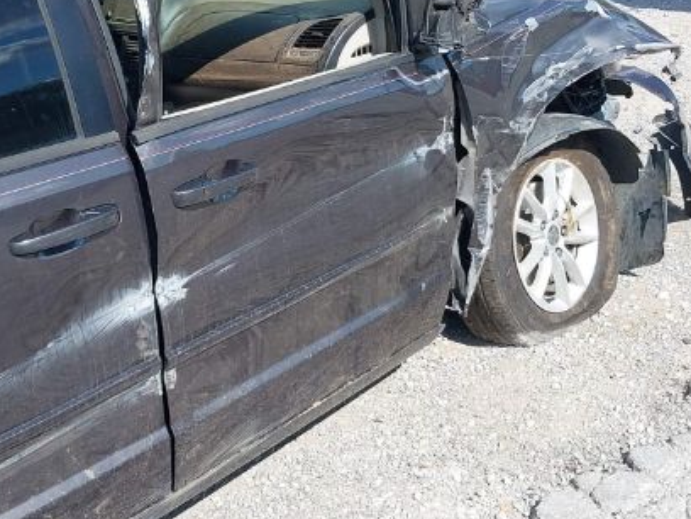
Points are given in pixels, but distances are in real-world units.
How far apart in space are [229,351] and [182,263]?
12.1 inches

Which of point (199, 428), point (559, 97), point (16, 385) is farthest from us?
point (559, 97)

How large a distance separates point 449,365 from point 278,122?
1386 millimetres

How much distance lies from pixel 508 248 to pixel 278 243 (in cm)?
114

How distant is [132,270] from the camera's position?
8.54 feet

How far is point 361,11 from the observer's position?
11.9 ft

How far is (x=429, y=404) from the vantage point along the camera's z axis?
384 centimetres

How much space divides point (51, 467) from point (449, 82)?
1729 millimetres

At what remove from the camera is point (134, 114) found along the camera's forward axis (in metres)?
2.67

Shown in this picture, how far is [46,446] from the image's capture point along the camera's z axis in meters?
2.51

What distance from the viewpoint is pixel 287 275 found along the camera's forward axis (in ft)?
9.99

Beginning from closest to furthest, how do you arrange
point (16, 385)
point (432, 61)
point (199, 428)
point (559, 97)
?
point (16, 385), point (199, 428), point (432, 61), point (559, 97)

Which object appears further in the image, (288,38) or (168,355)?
(288,38)

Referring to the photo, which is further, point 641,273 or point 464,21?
point 641,273

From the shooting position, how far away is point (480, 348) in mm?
4163

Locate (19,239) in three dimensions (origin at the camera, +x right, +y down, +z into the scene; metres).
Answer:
(-0.68, -0.04, 2.37)

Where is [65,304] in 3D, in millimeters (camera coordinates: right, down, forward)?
(-603, 98, 2475)

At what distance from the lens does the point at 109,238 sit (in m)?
2.54

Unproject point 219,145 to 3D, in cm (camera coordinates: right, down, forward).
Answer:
(-31, -28, 281)

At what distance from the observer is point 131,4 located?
154 inches

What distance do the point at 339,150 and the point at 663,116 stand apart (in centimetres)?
205

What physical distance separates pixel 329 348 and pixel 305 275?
0.25 m
